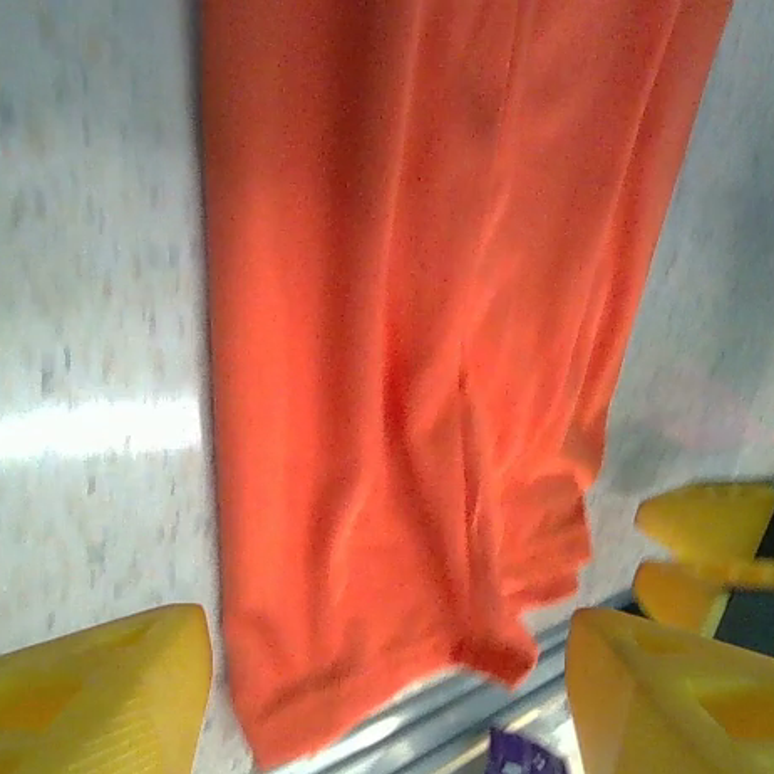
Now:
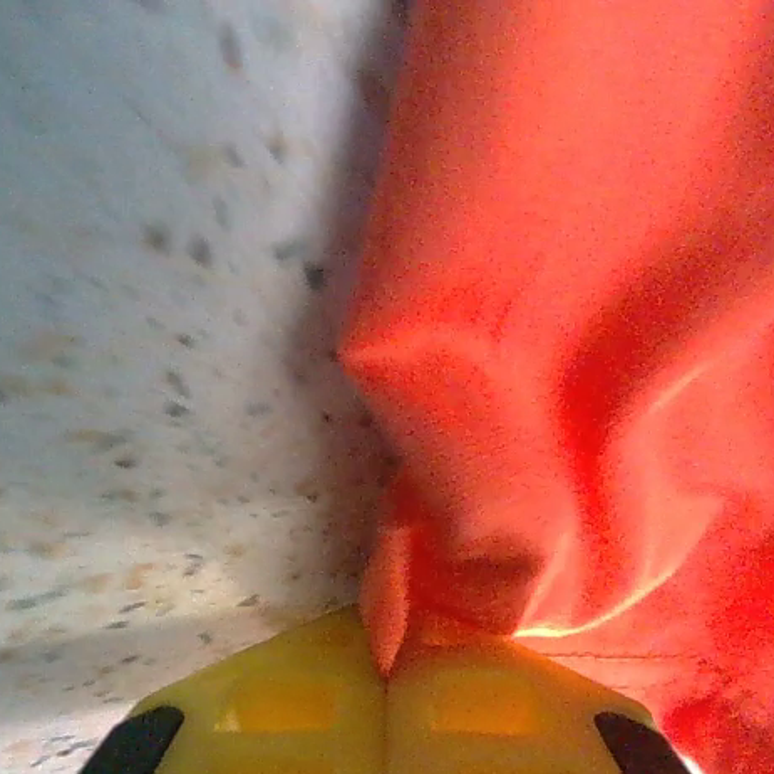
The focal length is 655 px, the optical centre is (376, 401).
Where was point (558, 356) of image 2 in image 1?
[300, 523]
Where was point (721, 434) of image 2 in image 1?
[385, 529]
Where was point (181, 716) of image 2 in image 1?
on the gripper
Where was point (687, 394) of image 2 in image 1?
[359, 520]
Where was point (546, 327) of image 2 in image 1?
[292, 516]
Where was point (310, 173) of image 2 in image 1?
[200, 503]
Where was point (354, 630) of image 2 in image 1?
on the gripper
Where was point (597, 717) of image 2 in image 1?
on the gripper
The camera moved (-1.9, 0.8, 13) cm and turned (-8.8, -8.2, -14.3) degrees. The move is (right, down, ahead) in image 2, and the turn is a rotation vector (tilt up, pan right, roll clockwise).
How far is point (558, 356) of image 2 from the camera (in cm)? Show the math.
Same point in image 1: (300, 523)
Lens distortion: small
Corrected for the turn = (300, 523) rotated by (8.8, 8.2, 14.3) degrees = (379, 411)
Parallax in x = 379 − 558 = -179 px
Pixels from centre = 379 − 376 = 3 px
Depth = (focal length × move right − pixels from centre × move ahead) / parallax = (655 × (-1.9) − 3 × 13) / (-179) = (-1244.5 − 39) / (-179) = -1283.5 / (-179) = 7.2 cm
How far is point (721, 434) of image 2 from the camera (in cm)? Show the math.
Same point in image 1: (385, 529)
Lens distortion: small
Corrected for the turn = (385, 529) rotated by (8.8, 8.2, 14.3) degrees = (458, 438)
Parallax in x = 458 − 721 = -263 px
Pixels from centre = 458 − 376 = 82 px
Depth = (focal length × move right − pixels from centre × move ahead) / parallax = (655 × (-1.9) − 82 × 13) / (-263) = (-1244.5 − 1066) / (-263) = -2310.5 / (-263) = 8.8 cm
